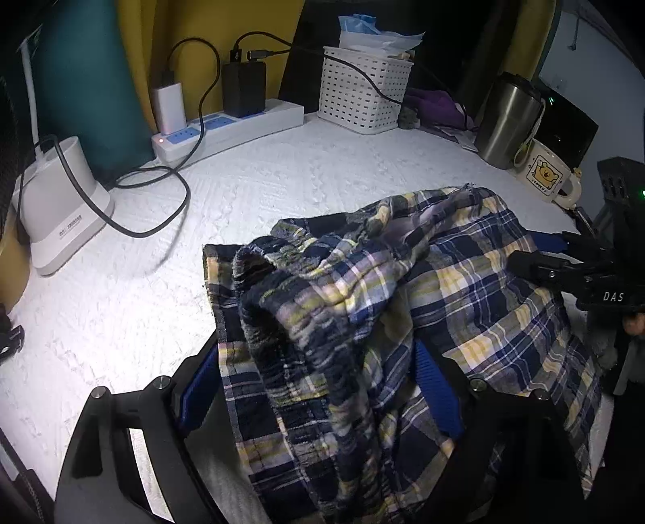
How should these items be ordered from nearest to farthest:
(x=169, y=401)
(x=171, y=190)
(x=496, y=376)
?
(x=169, y=401) < (x=496, y=376) < (x=171, y=190)

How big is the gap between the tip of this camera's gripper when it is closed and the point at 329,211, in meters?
0.10

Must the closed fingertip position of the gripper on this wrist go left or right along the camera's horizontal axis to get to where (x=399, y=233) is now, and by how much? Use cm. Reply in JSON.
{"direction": "right", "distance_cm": 3.9}

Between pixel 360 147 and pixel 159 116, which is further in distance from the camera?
pixel 360 147

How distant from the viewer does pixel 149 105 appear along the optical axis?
0.17 m

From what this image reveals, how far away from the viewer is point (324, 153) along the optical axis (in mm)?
246

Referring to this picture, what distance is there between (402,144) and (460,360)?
0.29 metres

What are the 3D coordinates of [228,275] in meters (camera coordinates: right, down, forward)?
(-0.044, 0.005, 0.113)

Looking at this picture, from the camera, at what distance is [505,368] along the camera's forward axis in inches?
3.69

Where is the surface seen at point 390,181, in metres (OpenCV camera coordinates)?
(0.068, -0.083, 0.227)

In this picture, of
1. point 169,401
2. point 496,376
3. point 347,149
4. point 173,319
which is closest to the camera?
point 169,401

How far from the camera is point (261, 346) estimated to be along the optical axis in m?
0.08

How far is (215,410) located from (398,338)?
89 millimetres

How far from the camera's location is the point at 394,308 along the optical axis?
0.310 ft

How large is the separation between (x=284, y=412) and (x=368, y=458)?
36 mm

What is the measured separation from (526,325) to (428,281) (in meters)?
0.08

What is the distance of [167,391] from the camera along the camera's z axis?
0.06m

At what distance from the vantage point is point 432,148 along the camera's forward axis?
0.30 m

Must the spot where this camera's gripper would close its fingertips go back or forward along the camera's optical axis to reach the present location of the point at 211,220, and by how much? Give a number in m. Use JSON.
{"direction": "forward", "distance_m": 0.036}

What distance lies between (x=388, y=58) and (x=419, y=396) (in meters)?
0.33

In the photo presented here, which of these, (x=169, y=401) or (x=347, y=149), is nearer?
(x=169, y=401)

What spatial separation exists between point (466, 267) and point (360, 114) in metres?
0.25

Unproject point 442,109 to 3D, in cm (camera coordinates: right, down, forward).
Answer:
(20.6, -26.4, 32.1)

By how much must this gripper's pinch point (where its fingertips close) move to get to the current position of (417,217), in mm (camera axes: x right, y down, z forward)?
(55, -62, 0)

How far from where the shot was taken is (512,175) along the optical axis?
0.32 m

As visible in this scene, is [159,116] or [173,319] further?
[159,116]

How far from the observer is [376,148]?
0.27 meters
